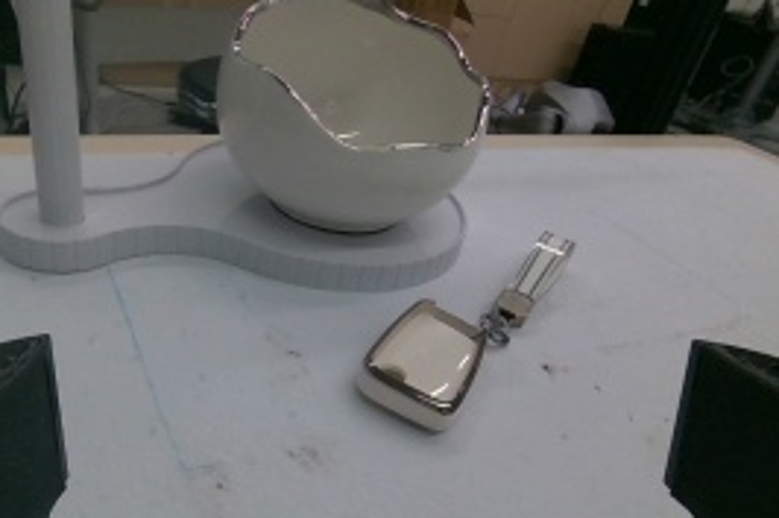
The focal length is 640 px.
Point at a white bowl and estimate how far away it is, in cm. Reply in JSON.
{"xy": [355, 95], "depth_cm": 36.7}
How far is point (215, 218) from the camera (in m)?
0.320
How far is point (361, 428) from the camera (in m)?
0.235
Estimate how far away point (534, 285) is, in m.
0.323
